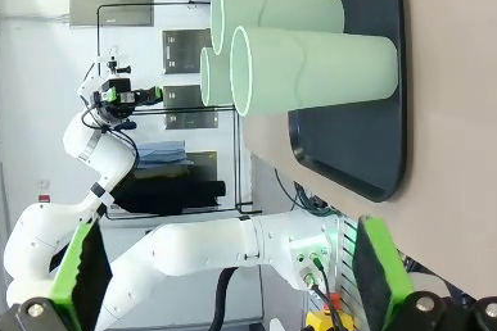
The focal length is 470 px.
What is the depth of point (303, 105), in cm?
44.3
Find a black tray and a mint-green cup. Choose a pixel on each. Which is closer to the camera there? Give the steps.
Black tray: pixel (351, 143), depth ~ 56.1 cm
Mint-green cup: pixel (283, 69), depth ~ 41.3 cm
Depths: 41.3 < 56.1
Closer: mint-green cup
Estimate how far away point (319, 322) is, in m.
0.864
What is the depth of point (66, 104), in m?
4.178
